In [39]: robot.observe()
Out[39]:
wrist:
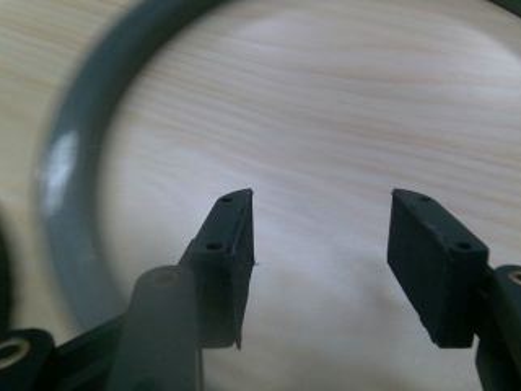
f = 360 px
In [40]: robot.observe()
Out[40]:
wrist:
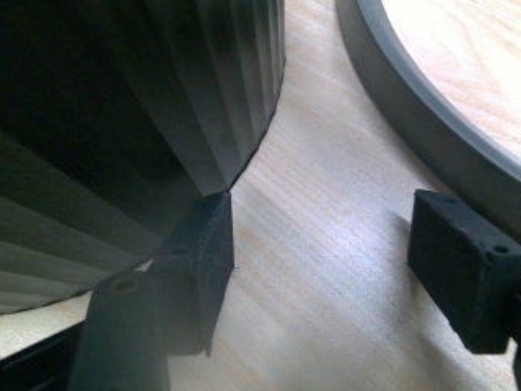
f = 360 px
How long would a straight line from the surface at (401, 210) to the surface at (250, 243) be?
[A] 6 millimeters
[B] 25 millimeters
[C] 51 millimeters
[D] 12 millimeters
[C]

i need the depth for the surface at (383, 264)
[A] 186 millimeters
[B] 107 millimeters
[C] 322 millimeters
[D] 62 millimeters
[B]

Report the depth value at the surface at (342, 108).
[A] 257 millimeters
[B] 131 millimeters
[B]

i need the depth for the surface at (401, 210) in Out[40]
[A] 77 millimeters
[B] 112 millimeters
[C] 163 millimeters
[B]

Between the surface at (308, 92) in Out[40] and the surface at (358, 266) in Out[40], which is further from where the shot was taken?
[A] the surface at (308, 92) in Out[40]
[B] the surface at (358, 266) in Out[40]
[A]

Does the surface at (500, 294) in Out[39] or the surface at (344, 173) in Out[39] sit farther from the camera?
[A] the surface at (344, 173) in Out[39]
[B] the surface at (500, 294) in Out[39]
[A]

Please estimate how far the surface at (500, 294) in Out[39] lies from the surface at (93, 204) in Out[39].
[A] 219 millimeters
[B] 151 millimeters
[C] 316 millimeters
[B]

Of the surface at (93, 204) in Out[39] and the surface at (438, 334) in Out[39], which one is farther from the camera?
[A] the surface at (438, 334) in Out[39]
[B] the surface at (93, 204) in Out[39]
[B]

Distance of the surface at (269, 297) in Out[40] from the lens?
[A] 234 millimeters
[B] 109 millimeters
[B]

